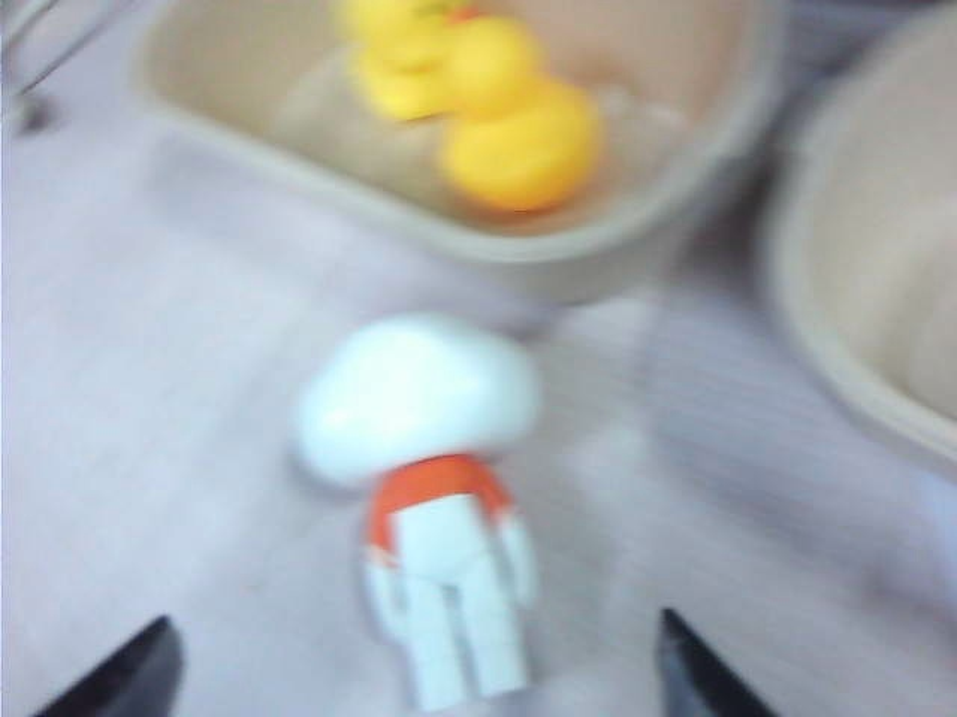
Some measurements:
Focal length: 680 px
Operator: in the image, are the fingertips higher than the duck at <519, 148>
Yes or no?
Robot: no
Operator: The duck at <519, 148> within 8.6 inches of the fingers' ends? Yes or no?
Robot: yes
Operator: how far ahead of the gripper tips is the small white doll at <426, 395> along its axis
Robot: 2.4 inches
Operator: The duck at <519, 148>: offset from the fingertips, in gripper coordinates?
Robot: right by 0.6 inches, then up by 1.3 inches, then forward by 5.2 inches
